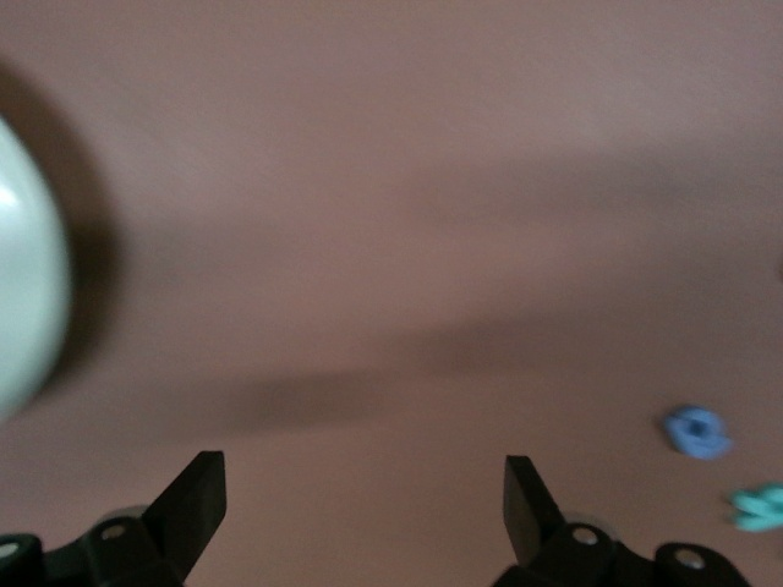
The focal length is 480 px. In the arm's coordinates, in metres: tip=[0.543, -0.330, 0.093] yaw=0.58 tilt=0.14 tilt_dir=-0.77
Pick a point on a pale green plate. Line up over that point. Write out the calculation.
Pale green plate: at (33, 251)
Spot straight below the gripper: (370, 372)
Offset right in the picture ≈ -0.161 m
Offset up in the picture ≈ 0.071 m
Picture right, in the arm's axes = (cos(yaw), sin(yaw)) = (cos(0.58), sin(0.58)) = (0.836, 0.548)
Picture up, in the arm's axes = (-sin(yaw), cos(yaw)) = (-0.548, 0.836)
Move = offset right * picture right + offset up * picture up = -0.161 * (0.836, 0.548) + 0.071 * (-0.548, 0.836) = (-0.174, -0.029) m
New position = tip + move = (0.543, -0.330) + (-0.174, -0.029) = (0.369, -0.359) m
Length of the move = sqrt((-0.174)^2 + (-0.029)^2) = 0.176 m
Lined up already (within 0.02 m)? 0.176 >= 0.02, so no
